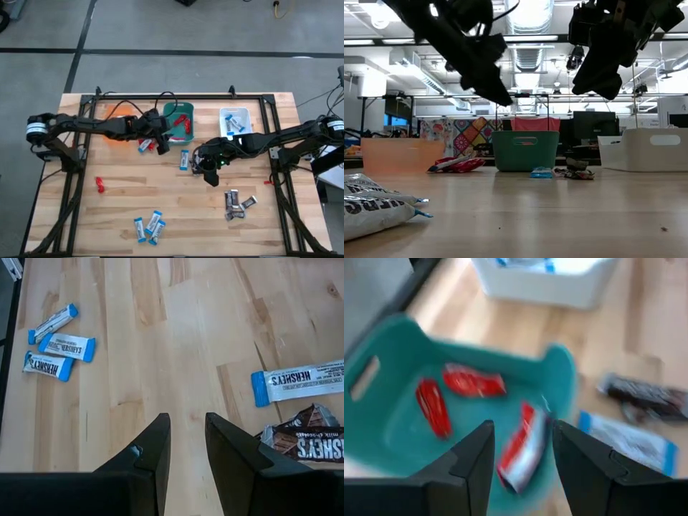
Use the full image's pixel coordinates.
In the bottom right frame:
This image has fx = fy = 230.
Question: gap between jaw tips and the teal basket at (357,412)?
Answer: 195 mm

